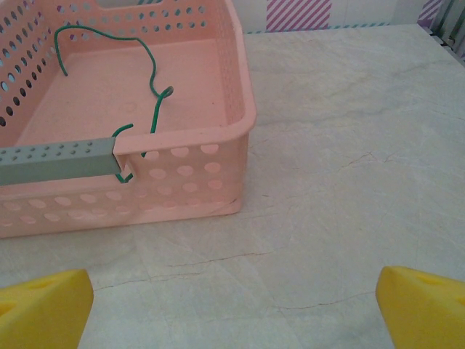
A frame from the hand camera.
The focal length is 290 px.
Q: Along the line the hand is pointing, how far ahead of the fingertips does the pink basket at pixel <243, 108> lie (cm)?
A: That'd be 7.3 cm.
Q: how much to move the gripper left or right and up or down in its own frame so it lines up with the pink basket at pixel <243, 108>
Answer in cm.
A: Shift 0.5 cm to the right and 4.0 cm up.
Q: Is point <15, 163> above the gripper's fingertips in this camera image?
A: Yes.
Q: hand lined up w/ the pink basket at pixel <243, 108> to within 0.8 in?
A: No.
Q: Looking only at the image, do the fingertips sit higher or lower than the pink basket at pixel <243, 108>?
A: The fingertips are lower in the image.
